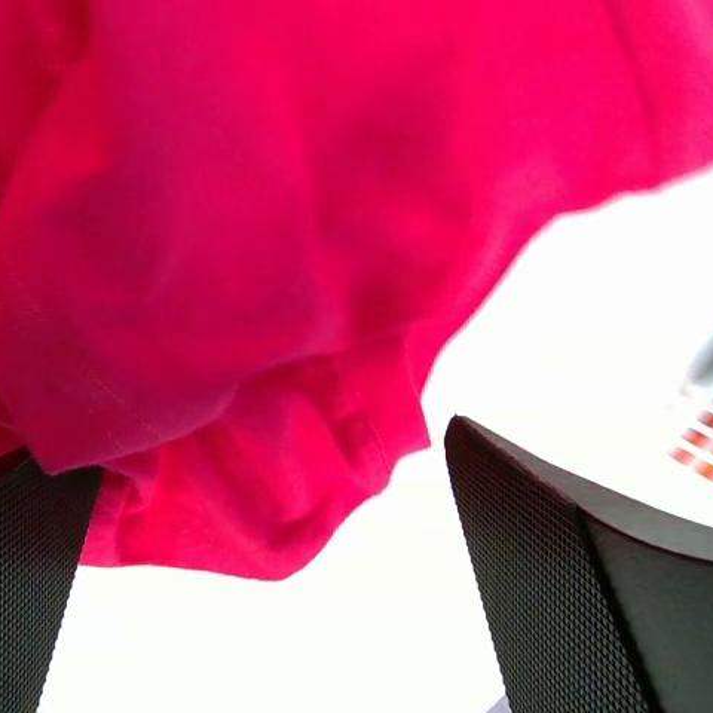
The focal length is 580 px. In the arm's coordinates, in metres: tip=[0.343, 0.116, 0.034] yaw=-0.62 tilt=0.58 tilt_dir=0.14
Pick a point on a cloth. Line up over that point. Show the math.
Cloth: pixel (176, 244)
Where the gripper would land: (270, 426)
Error right in the image ≈ -0.022 m
Error up in the image ≈ 0.052 m
Image right, in the arm's axes = (cos(yaw), sin(yaw)) = (cos(-0.62), sin(-0.62)) = (0.814, -0.581)
Image up, in the arm's axes = (-sin(yaw), cos(yaw)) = (0.581, 0.814)
Move = error right · image right + error up · image up = -0.022 · (0.814, -0.581) + 0.052 · (0.581, 0.814) = (0.012, 0.055) m
New position = tip + move = (0.343, 0.116) + (0.012, 0.055) = (0.355, 0.171) m
Distance to move = √(0.012² + 0.055²) = 0.056 m
Lined up before the move (within 0.02 m)? 0.056 ≥ 0.02, so no
